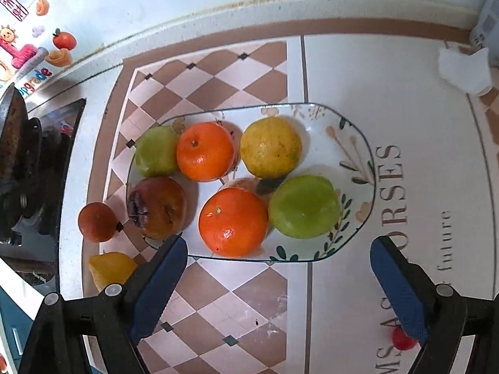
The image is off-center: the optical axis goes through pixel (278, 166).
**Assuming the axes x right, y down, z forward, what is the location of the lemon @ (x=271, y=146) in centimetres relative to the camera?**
(-0.5, -2.0, 21.2)

